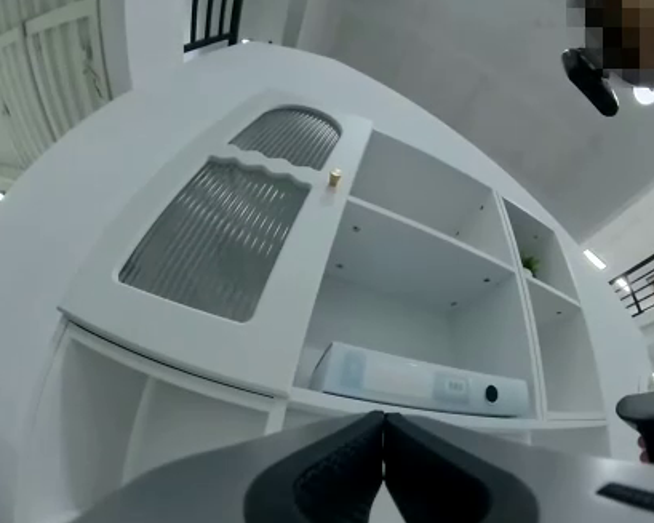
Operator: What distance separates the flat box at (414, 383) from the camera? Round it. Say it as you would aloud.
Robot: Twenty-five centimetres
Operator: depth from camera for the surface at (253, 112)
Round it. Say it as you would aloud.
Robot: Fifty centimetres
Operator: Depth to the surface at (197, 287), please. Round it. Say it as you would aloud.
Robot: Twenty-seven centimetres
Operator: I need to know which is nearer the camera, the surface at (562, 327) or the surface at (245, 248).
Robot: The surface at (245, 248)
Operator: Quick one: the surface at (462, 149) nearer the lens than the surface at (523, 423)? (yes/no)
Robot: No
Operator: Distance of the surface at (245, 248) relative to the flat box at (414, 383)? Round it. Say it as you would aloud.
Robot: Twenty-seven centimetres
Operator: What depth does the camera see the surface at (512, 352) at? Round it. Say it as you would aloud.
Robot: Thirty-five centimetres
